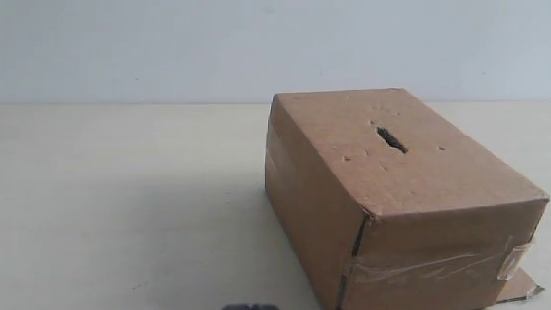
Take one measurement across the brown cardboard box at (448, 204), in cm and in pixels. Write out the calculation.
Actual span ~ 20.9 cm
Edges: (276, 212), (547, 201)
Span in pixels = sqrt((547 - 276)**2 + (212 - 201)**2) = 271 px
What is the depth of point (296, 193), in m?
0.388
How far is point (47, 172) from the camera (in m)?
0.496
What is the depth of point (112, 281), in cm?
37.1
